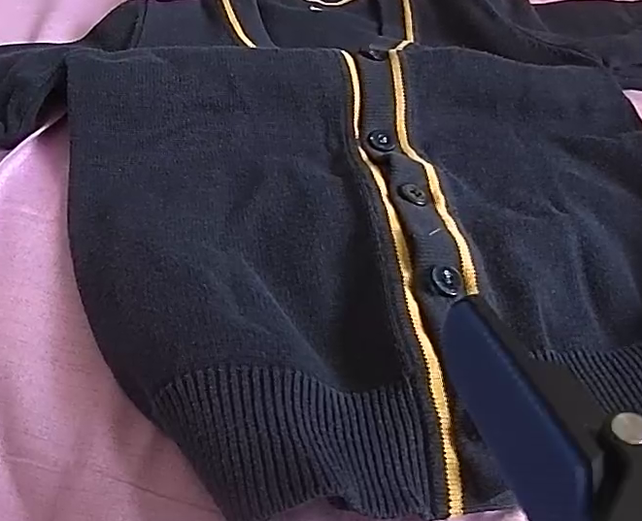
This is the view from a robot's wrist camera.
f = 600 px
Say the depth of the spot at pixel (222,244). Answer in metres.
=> Close to 0.248 m.
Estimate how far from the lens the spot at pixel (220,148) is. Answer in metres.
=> Depth: 0.285 m.
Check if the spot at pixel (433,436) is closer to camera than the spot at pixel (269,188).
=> Yes.
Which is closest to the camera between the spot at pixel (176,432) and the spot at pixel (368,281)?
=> That's the spot at pixel (176,432).
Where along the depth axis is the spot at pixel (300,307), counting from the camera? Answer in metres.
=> Close to 0.233 m.
